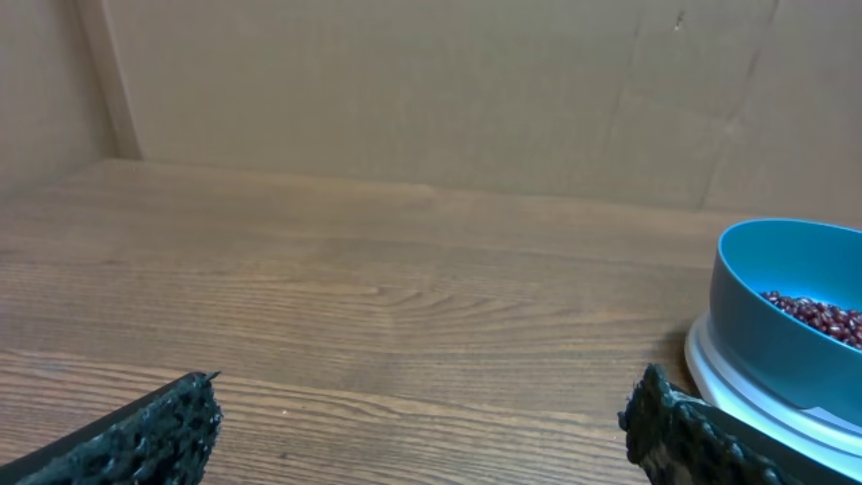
<question>Robot, how far are your fingertips from the blue bowl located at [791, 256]?</question>
<answer>About 37.0 centimeters</answer>
<question>Along the gripper's forward direction, how far do the fingertips have left to the scale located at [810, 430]?</question>
<answer>About 10.9 centimeters</answer>
<question>Is the tool tip left of the scale?</question>
<answer>Yep</answer>
